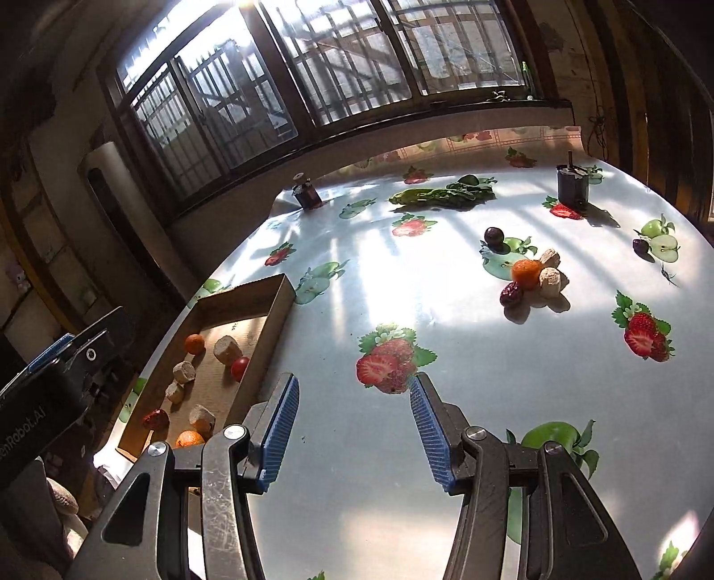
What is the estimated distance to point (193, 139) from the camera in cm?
135.2

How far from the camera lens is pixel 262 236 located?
2.108ft

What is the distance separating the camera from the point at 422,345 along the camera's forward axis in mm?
245

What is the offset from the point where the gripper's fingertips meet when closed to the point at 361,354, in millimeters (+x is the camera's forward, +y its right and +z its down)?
(135, 8, 8)

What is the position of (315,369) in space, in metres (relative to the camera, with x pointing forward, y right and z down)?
(0.270, -0.037, 0.062)

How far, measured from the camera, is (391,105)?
1074 millimetres

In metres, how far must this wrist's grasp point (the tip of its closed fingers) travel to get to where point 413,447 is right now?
0.092

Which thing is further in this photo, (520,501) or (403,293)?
(403,293)

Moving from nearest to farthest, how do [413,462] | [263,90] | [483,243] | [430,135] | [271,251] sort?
[413,462] < [483,243] < [271,251] < [430,135] < [263,90]

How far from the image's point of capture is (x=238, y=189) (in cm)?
141.1

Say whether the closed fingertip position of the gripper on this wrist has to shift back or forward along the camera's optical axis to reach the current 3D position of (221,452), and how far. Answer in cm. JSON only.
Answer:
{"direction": "back", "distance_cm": 6.4}

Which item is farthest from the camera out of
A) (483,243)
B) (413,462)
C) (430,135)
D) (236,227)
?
(236,227)

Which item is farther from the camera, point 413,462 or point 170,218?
point 170,218

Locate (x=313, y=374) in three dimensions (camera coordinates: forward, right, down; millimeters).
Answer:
(266, -39, 67)

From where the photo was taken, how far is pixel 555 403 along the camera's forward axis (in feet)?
0.502

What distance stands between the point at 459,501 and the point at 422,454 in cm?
4.6

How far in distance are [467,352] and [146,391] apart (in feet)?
1.356

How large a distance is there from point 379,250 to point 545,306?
0.244 m

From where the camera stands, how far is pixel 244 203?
1469 mm

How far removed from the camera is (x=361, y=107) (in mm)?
1129

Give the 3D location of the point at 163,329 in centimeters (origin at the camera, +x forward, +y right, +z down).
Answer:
(133.6, -111.7, 12.6)

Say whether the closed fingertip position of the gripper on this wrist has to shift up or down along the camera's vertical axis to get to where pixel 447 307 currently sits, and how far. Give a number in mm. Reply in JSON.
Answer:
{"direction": "up", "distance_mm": 37}

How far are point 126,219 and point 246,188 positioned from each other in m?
0.897

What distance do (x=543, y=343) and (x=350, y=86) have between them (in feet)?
4.740

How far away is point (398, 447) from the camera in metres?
0.182

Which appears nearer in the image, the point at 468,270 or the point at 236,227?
the point at 468,270

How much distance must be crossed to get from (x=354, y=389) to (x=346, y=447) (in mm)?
56
